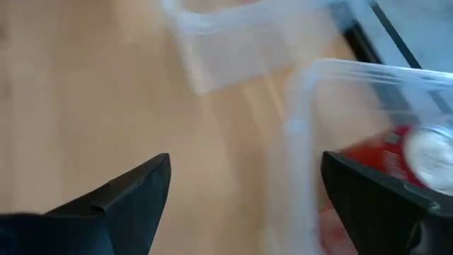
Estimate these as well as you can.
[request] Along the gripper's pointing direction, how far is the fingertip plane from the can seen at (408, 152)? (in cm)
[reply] 6.1 centimetres.
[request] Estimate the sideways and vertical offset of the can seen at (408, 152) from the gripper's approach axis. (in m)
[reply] Right: 0.129 metres; down: 0.023 metres.
